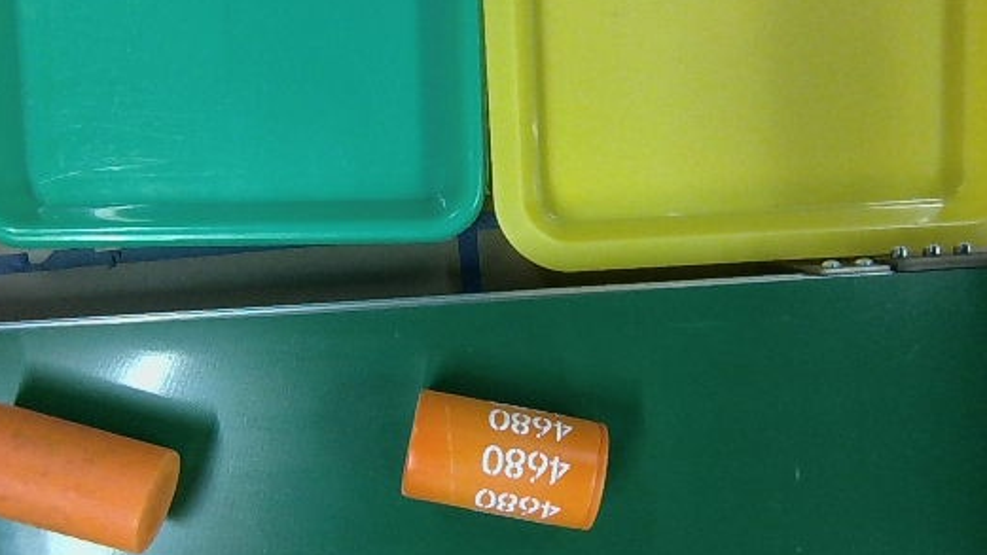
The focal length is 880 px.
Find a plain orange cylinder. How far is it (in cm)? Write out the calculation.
Location: (23, 465)
Edge pixels: (47, 527), (75, 425)
Size in pixels = √((75 - 47)² + (527 - 425)²) = 106 px
True size ≈ 4.5 cm
Depth = focal length × true size / size in pixels = 880 × 4.5 / 106 = 37.4 cm
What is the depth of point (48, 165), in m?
0.442
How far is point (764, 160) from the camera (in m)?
0.444
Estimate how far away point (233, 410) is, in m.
0.392
